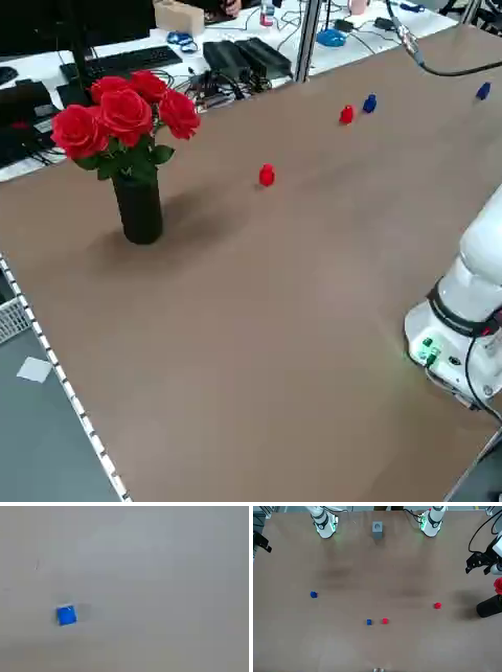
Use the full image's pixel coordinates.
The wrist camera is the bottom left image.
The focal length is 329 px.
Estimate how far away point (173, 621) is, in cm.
65.4
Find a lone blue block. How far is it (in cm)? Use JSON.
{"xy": [66, 614], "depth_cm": 63.3}
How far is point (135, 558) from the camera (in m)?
0.635
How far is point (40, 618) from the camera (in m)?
0.657
